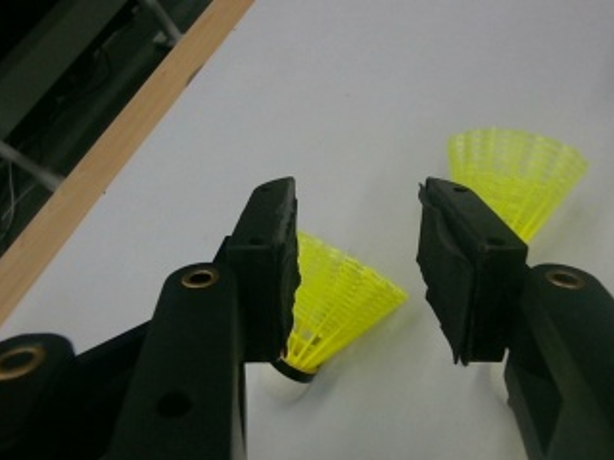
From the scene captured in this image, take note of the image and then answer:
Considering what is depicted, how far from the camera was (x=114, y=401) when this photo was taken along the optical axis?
69 mm

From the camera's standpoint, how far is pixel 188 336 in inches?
2.52

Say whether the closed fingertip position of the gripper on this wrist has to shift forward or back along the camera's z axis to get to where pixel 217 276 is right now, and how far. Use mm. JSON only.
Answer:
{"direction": "back", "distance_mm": 28}

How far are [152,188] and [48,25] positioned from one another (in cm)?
147.3

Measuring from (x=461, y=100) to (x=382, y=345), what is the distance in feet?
0.545

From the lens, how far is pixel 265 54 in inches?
14.62

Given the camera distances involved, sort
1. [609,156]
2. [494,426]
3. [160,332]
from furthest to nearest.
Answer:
[609,156] → [494,426] → [160,332]

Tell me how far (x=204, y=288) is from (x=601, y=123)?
24.3 centimetres

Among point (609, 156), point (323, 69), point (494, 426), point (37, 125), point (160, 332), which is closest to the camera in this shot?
point (160, 332)

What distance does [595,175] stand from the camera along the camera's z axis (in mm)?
209

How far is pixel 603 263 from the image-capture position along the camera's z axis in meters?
0.189

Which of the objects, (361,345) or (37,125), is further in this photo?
(37,125)

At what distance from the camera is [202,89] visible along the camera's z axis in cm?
38.3

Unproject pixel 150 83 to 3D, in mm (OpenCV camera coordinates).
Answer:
(-167, -157, 456)

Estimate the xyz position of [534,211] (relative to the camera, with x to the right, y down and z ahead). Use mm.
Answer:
(104, -8, 183)

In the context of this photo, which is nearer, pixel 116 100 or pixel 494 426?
pixel 494 426

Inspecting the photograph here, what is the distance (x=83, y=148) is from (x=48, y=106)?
230 millimetres

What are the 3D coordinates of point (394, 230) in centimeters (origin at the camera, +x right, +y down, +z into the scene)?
(5.1, 0.1, 24.0)

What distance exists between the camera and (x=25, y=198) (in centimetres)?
161.5

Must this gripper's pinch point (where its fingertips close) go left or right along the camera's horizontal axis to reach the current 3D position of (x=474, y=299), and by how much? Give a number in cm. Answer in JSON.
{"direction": "right", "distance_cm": 2.2}

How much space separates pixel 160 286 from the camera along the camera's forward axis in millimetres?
290

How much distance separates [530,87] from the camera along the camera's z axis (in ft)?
0.820

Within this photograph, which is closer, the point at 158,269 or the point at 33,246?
the point at 158,269

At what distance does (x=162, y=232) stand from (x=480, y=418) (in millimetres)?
241

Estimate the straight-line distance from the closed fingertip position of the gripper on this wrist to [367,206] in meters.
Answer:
0.151

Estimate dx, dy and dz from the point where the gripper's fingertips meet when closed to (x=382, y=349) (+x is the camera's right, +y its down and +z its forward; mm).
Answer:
(28, 66, 104)

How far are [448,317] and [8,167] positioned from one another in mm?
2053
